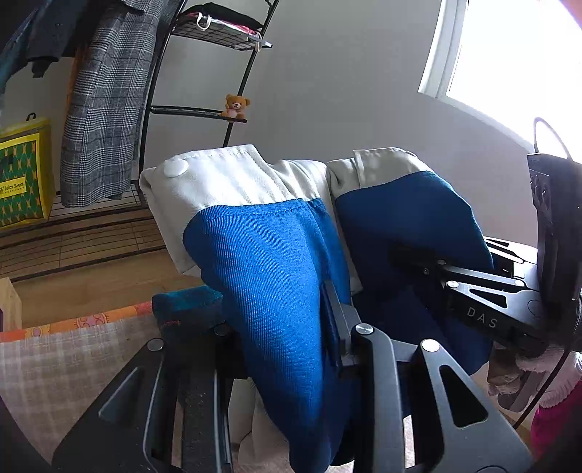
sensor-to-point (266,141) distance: 1.23 meters.
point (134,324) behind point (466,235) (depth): 0.12 meters.
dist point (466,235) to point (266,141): 1.25 meters.
